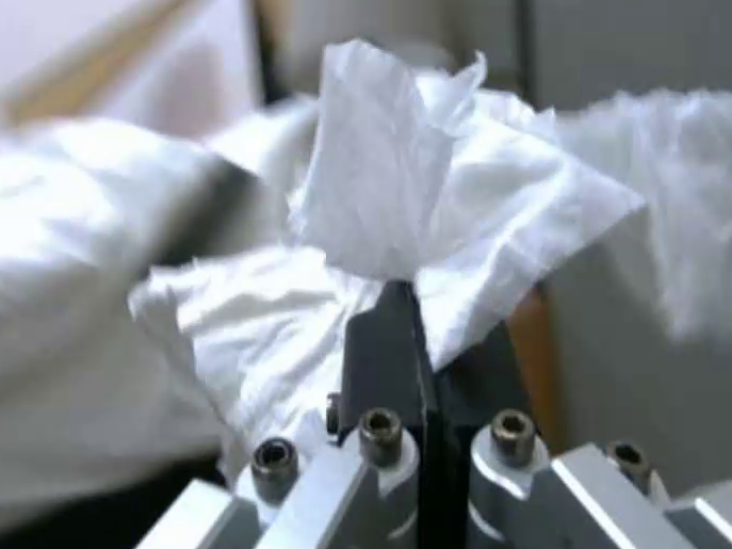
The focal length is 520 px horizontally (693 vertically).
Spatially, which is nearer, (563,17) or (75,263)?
(75,263)

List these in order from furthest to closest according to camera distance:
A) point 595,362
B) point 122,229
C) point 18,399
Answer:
point 595,362 > point 122,229 > point 18,399

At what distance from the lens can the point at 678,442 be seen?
0.84 metres

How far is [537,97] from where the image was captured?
94.7cm

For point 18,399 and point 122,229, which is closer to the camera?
point 18,399

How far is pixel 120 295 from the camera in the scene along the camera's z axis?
672 millimetres

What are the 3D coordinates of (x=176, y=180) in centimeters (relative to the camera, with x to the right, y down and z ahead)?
(-29.9, -11.0, 82.8)

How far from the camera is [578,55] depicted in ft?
2.96

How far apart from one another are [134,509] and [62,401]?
14.1 cm

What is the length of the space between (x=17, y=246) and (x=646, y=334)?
92.2 cm

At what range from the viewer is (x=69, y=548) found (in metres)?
0.62

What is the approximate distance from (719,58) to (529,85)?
0.29 metres

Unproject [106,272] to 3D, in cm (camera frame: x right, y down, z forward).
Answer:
(-32.9, -0.1, 66.1)

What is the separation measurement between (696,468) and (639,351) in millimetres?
167

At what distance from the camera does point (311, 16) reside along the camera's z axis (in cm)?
88.8

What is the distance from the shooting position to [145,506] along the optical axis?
0.67m

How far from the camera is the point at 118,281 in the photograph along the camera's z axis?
673 mm

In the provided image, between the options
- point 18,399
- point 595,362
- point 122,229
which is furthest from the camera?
point 595,362

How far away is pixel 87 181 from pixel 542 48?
0.77 m

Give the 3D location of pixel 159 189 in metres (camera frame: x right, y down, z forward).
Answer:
(-0.315, -0.096, 0.800)

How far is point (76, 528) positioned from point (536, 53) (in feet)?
2.98

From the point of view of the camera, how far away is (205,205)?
2.772 ft

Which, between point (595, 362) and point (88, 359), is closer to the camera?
point (88, 359)
